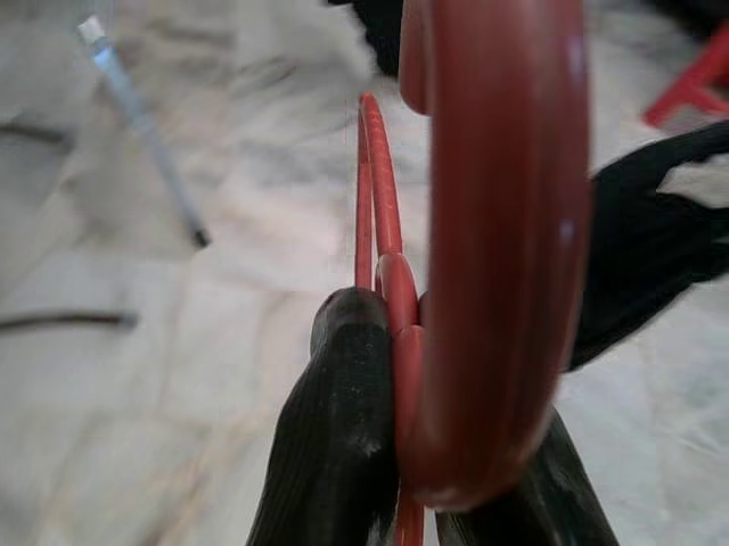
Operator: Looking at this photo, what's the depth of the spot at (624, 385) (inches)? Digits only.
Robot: 33
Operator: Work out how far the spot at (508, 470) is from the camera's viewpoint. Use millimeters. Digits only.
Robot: 64
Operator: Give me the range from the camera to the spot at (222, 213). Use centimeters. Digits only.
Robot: 92
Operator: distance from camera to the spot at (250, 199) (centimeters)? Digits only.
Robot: 94
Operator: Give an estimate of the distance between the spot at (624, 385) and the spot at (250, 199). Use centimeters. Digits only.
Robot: 81
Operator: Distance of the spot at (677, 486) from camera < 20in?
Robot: no
